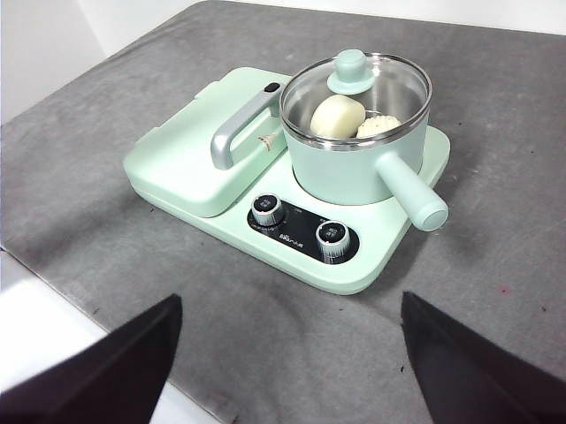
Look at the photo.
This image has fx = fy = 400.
What move in the plane perpendicular to the gripper's axis makes the tool tip face the smooth bun located at [338, 115] head-on?
A: left by 5.2 centimetres / up by 1.2 centimetres
B: right by 5.2 centimetres / up by 1.2 centimetres
Answer: B: right by 5.2 centimetres / up by 1.2 centimetres
Can you tell how far the smooth bun located at [338, 115] is from the camera?
A: 22.5 centimetres
B: 43.6 centimetres
Answer: B: 43.6 centimetres
